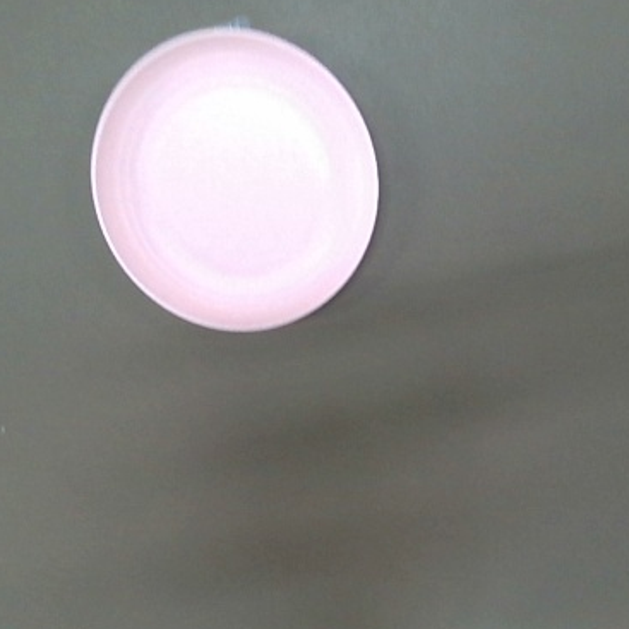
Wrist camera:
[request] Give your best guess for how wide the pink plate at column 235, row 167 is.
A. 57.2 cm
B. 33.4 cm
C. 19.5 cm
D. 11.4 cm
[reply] C
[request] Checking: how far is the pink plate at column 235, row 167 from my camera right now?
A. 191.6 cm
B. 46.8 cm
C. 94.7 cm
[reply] B
